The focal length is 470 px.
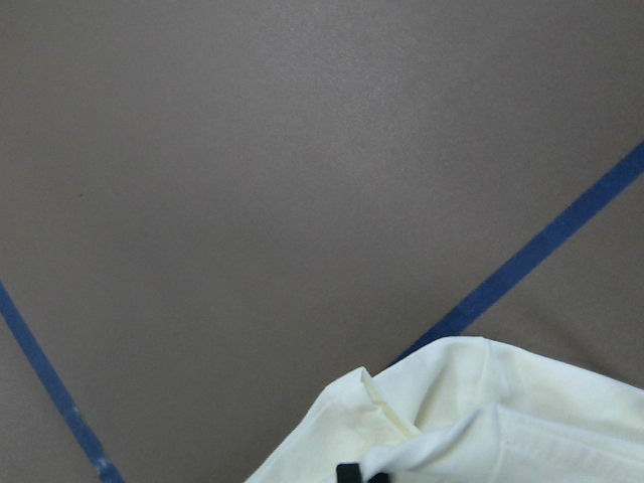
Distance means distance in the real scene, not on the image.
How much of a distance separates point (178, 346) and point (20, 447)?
0.350 feet

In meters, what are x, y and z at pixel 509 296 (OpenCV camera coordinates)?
(0.081, 0.025, 0.203)

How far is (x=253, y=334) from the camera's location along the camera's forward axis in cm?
23.0

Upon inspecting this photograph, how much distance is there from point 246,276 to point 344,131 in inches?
3.49

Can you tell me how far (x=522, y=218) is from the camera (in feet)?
0.682

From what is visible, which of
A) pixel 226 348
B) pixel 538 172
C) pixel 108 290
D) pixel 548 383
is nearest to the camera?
pixel 548 383

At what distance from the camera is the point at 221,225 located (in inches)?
9.58

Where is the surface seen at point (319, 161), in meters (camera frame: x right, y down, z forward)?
(-0.002, -0.040, 0.236)

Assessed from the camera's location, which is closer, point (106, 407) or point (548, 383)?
point (548, 383)

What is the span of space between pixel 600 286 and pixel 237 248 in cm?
16.7

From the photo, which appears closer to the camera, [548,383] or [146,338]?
[548,383]

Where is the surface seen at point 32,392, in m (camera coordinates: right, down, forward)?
(-0.159, 0.084, 0.254)

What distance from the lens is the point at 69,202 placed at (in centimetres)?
26.9

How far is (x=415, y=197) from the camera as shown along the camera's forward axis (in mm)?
221

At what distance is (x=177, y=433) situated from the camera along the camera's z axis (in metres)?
0.230

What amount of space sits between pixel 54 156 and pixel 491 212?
0.248 meters

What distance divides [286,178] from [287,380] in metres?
0.100

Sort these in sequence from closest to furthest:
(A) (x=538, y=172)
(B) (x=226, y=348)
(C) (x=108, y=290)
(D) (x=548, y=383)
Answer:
1. (D) (x=548, y=383)
2. (A) (x=538, y=172)
3. (B) (x=226, y=348)
4. (C) (x=108, y=290)

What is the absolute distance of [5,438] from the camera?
25.3 cm

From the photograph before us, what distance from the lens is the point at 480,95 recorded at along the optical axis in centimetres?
22.3

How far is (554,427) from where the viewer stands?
0.580 ft

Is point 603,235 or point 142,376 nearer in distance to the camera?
point 603,235

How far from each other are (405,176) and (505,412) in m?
0.111
